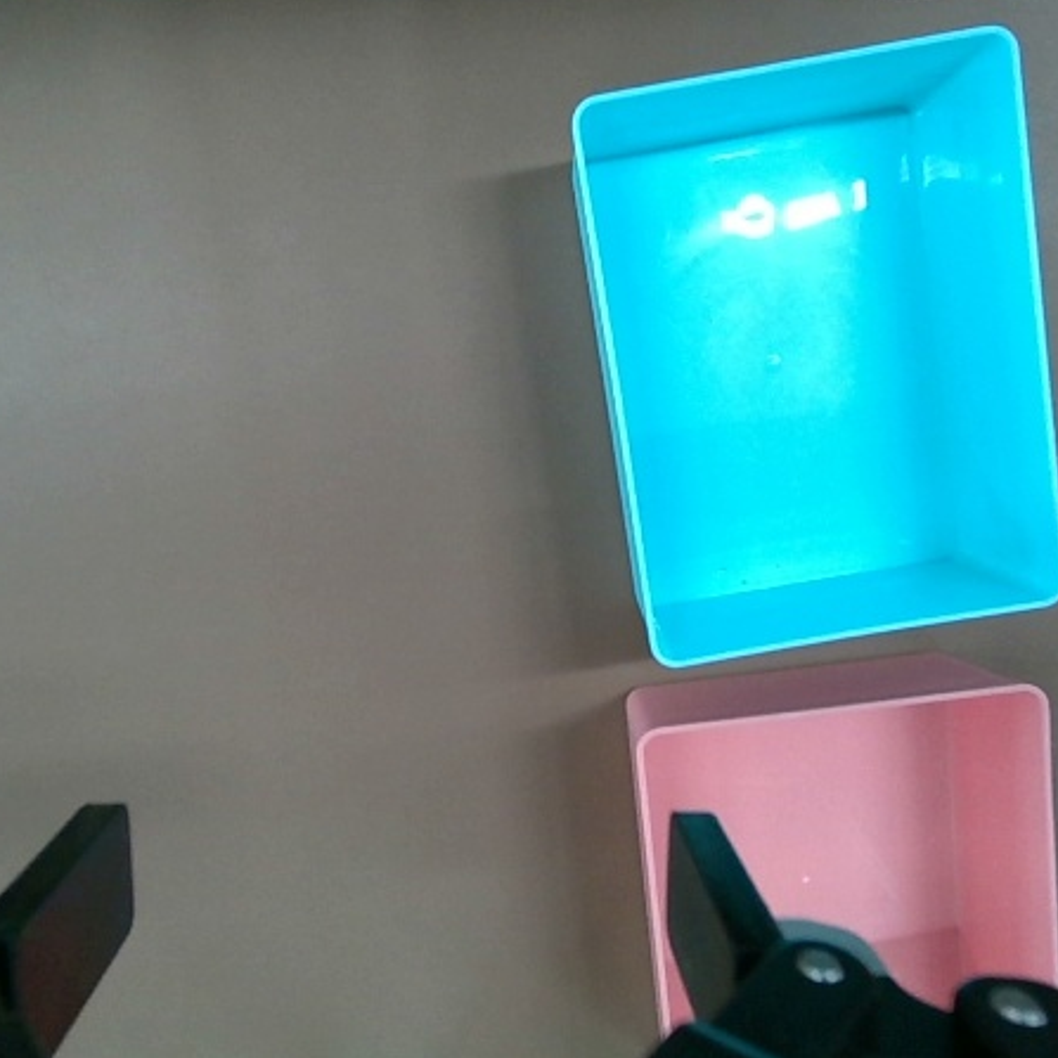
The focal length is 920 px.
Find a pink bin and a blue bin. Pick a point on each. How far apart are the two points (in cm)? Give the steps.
Pink bin: at (879, 789), depth: about 63.0 cm
Blue bin: at (810, 228), depth: about 58.8 cm
Gap in the image plane: about 38.1 cm
Depth gap = 63.0 - 58.8 = 4.2 cm
Total distance = sqrt(gap in the image plane^2 + depth gap^2) = sqrt(38.1^2 + 4.2^2) = 38.3 cm
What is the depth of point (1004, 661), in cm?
61.8
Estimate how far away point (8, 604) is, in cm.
62.1
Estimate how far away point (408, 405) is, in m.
0.603
